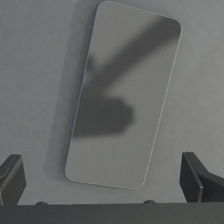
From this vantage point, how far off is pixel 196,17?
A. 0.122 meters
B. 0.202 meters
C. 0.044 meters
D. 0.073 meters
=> B. 0.202 meters
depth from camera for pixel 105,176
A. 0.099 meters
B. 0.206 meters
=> B. 0.206 meters
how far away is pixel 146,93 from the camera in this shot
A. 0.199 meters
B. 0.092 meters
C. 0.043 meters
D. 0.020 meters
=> A. 0.199 meters
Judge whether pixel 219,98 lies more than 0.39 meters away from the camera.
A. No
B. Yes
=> A. No
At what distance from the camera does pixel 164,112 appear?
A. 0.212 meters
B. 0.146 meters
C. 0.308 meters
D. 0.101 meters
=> A. 0.212 meters
